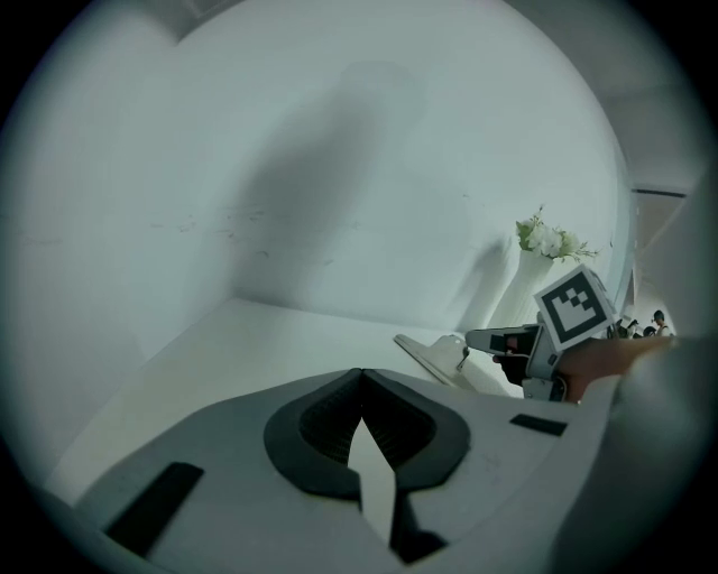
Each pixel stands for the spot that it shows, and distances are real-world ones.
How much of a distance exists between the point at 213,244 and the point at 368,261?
33.1 cm

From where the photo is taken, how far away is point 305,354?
0.220 m

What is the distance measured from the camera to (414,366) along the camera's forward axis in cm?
24.6

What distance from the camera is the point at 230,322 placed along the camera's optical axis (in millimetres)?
232

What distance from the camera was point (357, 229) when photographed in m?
0.309

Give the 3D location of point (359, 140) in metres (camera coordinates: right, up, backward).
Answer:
(-0.002, 0.270, -0.256)

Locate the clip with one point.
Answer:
[433,357]

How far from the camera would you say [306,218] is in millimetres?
294

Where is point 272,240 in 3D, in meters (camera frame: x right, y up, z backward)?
(-0.171, 0.088, -0.299)

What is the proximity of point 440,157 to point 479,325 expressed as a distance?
427mm

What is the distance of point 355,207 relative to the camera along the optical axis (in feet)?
0.972

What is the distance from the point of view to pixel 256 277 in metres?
0.316

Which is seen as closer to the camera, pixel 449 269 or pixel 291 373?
pixel 291 373

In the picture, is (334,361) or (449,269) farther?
(449,269)

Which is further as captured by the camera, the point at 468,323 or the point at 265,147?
the point at 468,323

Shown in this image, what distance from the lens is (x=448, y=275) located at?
1.161 feet

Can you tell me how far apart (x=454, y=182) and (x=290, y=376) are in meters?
0.443

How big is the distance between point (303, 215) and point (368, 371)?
28.9 cm
